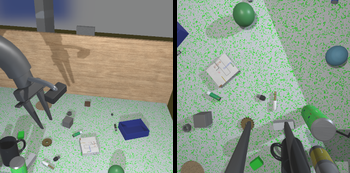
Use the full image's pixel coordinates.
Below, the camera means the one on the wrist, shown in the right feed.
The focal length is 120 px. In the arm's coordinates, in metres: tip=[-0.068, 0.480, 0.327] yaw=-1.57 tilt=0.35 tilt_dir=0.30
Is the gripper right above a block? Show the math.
Block: at (280, 124)
Where the gripper would land: (275, 95)
Offset right in the picture ≈ 0.018 m
Offset up in the picture ≈ -0.089 m
Picture right, in the arm's axes = (cos(yaw), sin(yaw)) = (cos(-1.57), sin(-1.57)) = (0.001, -1.000)
Picture up, in the arm's axes = (-sin(yaw), cos(yaw)) = (1.000, 0.001)
Move = offset right × picture right + offset up × picture up = 0.018 × (0.001, -1.000) + (-0.089) × (1.000, 0.001) = (-0.089, -0.018) m
New position = tip + move = (-0.068, 0.480) + (-0.089, -0.018) = (-0.157, 0.462) m
Distance to move = √((-0.089)² + (-0.018)²) = 0.091 m
Lined up (within 0.02 m)? 0.091 ≥ 0.02, so no
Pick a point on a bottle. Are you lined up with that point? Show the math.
Bottle: at (323, 162)
Where the gripper would land: (275, 95)
Offset right in the picture ≈ 0.130 m
Offset up in the picture ≈ -0.163 m
Picture right, in the arm's axes = (cos(yaw), sin(yaw)) = (cos(-1.57), sin(-1.57)) = (0.001, -1.000)
Picture up, in the arm's axes = (-sin(yaw), cos(yaw)) = (1.000, 0.001)
Move = offset right × picture right + offset up × picture up = 0.130 × (0.001, -1.000) + (-0.163) × (1.000, 0.001) = (-0.163, -0.130) m
New position = tip + move = (-0.068, 0.480) + (-0.163, -0.130) = (-0.231, 0.350) m
Distance to move = √((-0.163)² + (-0.130)²) = 0.208 m
Lined up (within 0.02 m)? 0.208 ≥ 0.02, so no
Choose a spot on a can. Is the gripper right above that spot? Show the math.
Can: at (318, 123)
Where the gripper would land: (275, 95)
Offset right in the picture ≈ 0.099 m
Offset up in the picture ≈ -0.039 m
Picture right, in the arm's axes = (cos(yaw), sin(yaw)) = (cos(-1.57), sin(-1.57)) = (0.001, -1.000)
Picture up, in the arm's axes = (-sin(yaw), cos(yaw)) = (1.000, 0.001)
Move = offset right × picture right + offset up × picture up = 0.099 × (0.001, -1.000) + (-0.039) × (1.000, 0.001) = (-0.039, -0.099) m
New position = tip + move = (-0.068, 0.480) + (-0.039, -0.099) = (-0.107, 0.381) m
Distance to move = √((-0.039)² + (-0.099)²) = 0.106 m
Lined up (within 0.02 m)? 0.106 ≥ 0.02, so no
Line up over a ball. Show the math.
Ball: at (336, 55)
Where the gripper would land: (275, 95)
Offset right in the picture ≈ 0.163 m
Offset up in the picture ≈ 0.120 m
Picture right, in the arm's axes = (cos(yaw), sin(yaw)) = (cos(-1.57), sin(-1.57)) = (0.001, -1.000)
Picture up, in the arm's axes = (-sin(yaw), cos(yaw)) = (1.000, 0.001)
Move = offset right × picture right + offset up × picture up = 0.163 × (0.001, -1.000) + 0.120 × (1.000, 0.001) = (0.120, -0.163) m
New position = tip + move = (-0.068, 0.480) + (0.120, -0.163) = (0.052, 0.317) m
Distance to move = √(0.120² + (-0.163)²) = 0.202 m
Lined up before moving (within 0.02 m)? 0.202 ≥ 0.02, so no
